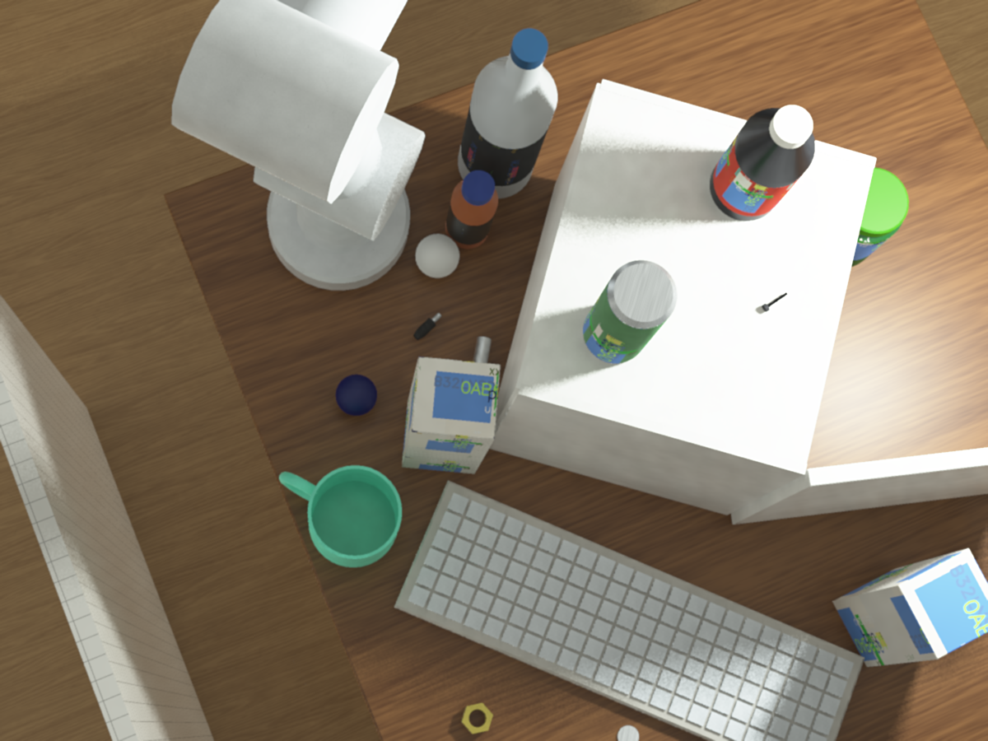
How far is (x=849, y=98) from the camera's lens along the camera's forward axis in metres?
1.754

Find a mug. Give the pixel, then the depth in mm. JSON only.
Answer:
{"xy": [350, 514], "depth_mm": 1613}

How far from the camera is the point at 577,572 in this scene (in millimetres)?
1609

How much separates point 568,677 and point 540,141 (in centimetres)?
50.1

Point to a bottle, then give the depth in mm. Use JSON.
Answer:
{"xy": [510, 115], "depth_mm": 1494}

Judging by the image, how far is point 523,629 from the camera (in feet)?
5.237

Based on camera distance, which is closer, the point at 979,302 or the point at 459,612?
the point at 459,612

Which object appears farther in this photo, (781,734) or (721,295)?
(781,734)

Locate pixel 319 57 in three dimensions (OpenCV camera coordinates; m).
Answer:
(-0.111, -0.200, 1.080)

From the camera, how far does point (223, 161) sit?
8.265 feet

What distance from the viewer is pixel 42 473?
1.517 m

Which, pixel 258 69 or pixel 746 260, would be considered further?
pixel 746 260

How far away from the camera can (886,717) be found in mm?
1626

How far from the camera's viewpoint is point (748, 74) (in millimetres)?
1749

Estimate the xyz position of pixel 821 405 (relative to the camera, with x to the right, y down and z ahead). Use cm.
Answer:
(32.5, 3.5, 168.3)

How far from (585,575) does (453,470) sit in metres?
0.161

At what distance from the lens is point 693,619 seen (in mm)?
1610

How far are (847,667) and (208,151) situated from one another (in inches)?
52.34

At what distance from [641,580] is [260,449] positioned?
3.133 ft
